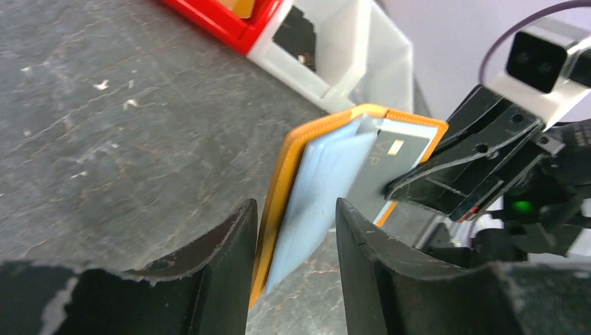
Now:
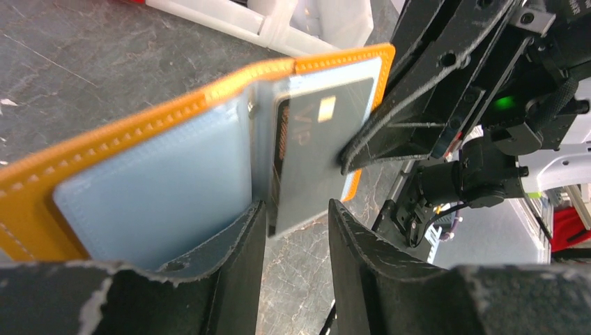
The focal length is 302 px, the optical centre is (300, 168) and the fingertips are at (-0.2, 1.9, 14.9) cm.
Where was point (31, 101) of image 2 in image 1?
[147, 106]
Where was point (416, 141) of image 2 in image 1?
[441, 202]
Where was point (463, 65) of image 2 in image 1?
[492, 156]
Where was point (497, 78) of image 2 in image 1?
[514, 175]
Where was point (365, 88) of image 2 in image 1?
[422, 144]
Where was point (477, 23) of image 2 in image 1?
[508, 131]
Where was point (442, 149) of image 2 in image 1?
[459, 214]
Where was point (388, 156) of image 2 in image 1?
[418, 202]
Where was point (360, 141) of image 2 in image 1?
[405, 180]
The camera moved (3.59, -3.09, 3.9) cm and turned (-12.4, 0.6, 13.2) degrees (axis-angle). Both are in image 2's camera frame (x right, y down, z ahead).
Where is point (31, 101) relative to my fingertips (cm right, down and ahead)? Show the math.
Match in image 1: (147, 106)
Lens distortion: small
With the camera's turn undone = (147, 106) rotated by (12.4, -0.6, -13.2) degrees = (115, 74)
Shift in x = 115 - 31 = 84 px
Pixels from centre = 115 - 300 = -185 px
Depth = (focal length × move right - pixels from centre × move ahead) / shift = (302 × 3.59 - (-185) × 3.9) / 84 = (1084.18 - (-721.5)) / 84 = 1805.68 / 84 = 21.5 cm
Right of the camera ≈ -19.4 cm
Down from the camera ≈ -4.8 cm
From the fingertips = (right, down, depth) - fingertips = (-19.4, -4.8, 21.5) - (-0.2, 1.9, 14.9) = (-19.2, -6.7, 6.6) cm
Is that point where the fingertips would close? no
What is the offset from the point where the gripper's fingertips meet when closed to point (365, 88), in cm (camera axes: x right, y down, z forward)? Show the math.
Match in image 1: (422, 144)
Lens distortion: small
With the camera's turn undone = (422, 144) rotated by (12.4, -0.6, -13.2) degrees = (408, 48)
Shift in x = 408 - 365 = 43 px
Pixels from centre = 408 - 300 = 108 px
Depth = (focal length × move right - pixels from centre × move ahead) / shift = (302 × 3.59 - 108 × 3.9) / 43 = (1084.18 - 421.2) / 43 = 662.98 / 43 = 15.4 cm
Right of the camera = (x - centre x) × depth / focal length = (365 - 300) × 15.4 / 302 = 3.3 cm
Down from the camera = (y - centre y) × depth / focal length = (88 - 168) × 15.4 / 302 = -4.1 cm
From the fingertips = (right, down, depth) - fingertips = (3.3, -4.1, 15.4) - (-0.2, 1.9, 14.9) = (3.5, -6.0, 0.5) cm
Is that point where the fingertips would close? no
